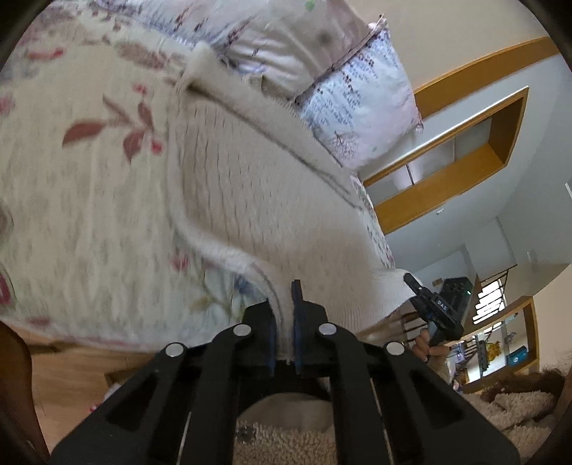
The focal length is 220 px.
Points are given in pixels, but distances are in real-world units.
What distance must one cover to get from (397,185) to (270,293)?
2020 millimetres

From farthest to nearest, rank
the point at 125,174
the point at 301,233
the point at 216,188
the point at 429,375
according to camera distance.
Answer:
the point at 301,233 > the point at 216,188 > the point at 125,174 > the point at 429,375

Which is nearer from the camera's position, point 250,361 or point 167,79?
point 250,361

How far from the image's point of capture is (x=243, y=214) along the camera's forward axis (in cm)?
17.3

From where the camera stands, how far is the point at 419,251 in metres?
3.007

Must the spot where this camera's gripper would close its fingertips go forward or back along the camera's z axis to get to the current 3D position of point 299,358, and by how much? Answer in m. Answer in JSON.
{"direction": "back", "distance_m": 0.062}

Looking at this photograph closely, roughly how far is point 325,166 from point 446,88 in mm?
683

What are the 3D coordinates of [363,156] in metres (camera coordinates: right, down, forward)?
(0.260, -0.253, 0.661)

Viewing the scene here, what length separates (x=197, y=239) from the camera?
12.1cm

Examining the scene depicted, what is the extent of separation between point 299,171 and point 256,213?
158 mm

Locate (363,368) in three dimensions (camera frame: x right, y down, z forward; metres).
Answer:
(0.025, 0.043, 0.057)

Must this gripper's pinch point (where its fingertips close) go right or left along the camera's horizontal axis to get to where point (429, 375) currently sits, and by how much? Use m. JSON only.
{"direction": "right", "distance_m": 0.049}

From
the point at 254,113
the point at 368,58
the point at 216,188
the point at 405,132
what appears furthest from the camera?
the point at 405,132

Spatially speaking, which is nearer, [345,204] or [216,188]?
[216,188]

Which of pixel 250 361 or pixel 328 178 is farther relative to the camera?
pixel 328 178

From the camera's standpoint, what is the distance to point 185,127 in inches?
6.17

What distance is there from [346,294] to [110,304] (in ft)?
0.789

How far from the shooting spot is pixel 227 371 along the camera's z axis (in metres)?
0.057

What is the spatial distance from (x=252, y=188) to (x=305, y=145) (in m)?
0.268

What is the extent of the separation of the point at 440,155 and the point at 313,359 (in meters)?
2.069

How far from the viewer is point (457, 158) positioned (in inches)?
58.63

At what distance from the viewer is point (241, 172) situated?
19.5cm

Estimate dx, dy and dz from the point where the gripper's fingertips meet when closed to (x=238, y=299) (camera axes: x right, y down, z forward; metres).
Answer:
(-0.030, 0.009, 0.009)

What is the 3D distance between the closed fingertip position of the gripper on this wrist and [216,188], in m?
0.092

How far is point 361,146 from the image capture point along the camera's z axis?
2.053ft

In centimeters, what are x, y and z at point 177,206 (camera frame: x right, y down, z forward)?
(-6.6, -1.7, 12.3)

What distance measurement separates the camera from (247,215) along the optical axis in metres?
0.177
